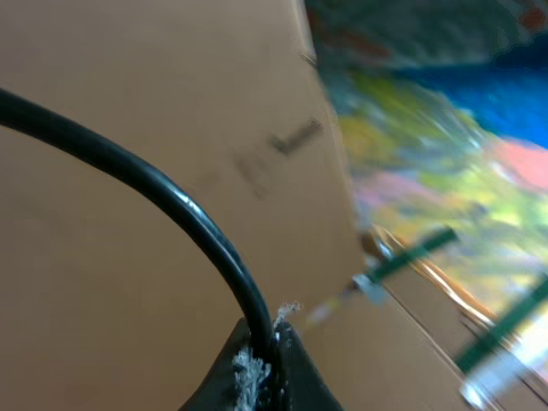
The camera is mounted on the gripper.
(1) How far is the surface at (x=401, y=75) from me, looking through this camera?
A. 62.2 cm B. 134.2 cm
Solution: B
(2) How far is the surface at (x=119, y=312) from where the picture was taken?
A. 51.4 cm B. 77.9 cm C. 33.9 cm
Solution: A
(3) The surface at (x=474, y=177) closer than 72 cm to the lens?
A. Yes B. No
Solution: B
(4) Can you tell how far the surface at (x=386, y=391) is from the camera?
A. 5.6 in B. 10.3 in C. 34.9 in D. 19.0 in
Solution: C
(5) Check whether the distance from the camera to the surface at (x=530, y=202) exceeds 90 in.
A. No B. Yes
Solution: A
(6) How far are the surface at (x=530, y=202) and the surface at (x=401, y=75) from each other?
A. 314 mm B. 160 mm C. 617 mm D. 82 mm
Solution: C
